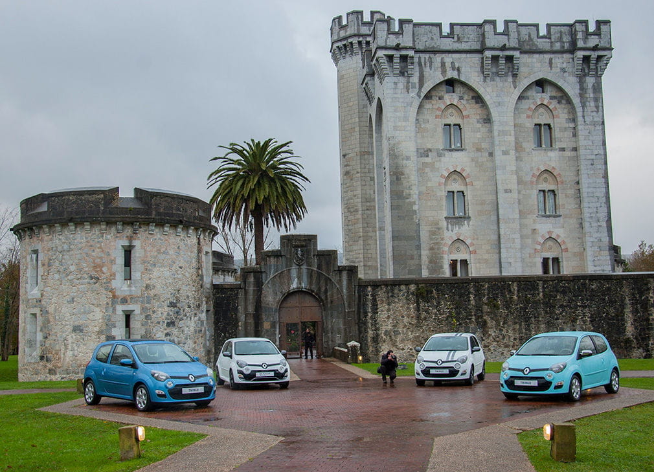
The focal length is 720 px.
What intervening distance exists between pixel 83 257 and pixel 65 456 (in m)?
18.0

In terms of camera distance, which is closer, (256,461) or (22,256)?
(256,461)

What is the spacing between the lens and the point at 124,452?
34.2ft

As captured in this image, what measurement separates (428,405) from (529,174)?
27.9 m

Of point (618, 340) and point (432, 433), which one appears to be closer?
point (432, 433)

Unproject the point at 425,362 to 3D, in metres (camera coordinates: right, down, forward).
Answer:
(2.84, 3.66, 20.75)

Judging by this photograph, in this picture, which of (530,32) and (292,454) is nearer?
(292,454)

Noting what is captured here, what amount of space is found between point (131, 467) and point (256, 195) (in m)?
30.2

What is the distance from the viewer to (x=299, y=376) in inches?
982

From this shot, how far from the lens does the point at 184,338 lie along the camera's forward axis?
95.6 feet

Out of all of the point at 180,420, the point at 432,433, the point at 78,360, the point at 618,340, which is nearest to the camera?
the point at 432,433

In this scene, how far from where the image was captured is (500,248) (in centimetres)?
3994

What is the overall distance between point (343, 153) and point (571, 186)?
576 inches

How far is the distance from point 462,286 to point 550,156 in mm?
12732

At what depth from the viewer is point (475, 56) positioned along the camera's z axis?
41.0m

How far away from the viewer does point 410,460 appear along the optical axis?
1006 cm

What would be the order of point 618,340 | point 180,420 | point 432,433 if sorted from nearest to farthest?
1. point 432,433
2. point 180,420
3. point 618,340

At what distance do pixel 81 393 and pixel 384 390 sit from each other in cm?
858

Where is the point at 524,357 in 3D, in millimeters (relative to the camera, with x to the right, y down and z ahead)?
(4642, 2850, 16859)

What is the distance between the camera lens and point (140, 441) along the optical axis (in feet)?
36.5

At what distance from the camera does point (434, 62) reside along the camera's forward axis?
133 feet

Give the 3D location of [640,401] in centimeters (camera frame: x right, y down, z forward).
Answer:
(669, 354, 1530)

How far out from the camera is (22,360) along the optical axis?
2886 cm
